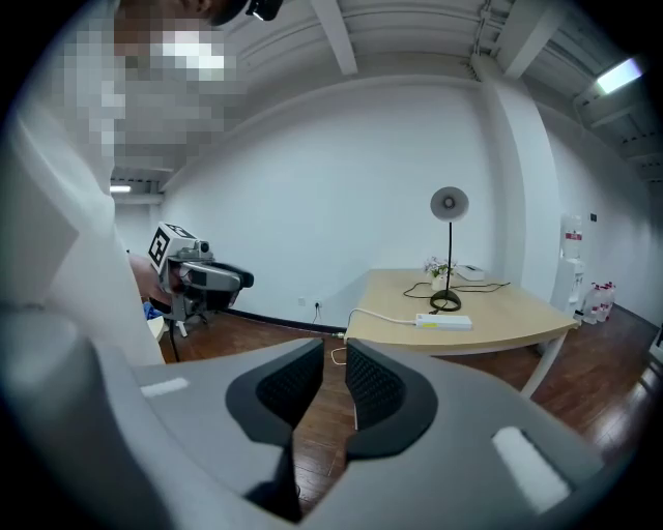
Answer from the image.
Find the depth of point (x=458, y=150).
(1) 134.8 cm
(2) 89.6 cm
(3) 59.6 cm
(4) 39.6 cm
2

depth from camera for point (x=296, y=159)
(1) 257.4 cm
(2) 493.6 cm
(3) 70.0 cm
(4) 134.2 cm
4

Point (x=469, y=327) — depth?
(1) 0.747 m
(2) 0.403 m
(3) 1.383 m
2

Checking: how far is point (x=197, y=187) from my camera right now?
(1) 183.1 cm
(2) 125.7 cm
1

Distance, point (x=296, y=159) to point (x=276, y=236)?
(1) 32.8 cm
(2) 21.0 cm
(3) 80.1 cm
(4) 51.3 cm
3

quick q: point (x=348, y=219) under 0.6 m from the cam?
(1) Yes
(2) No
2

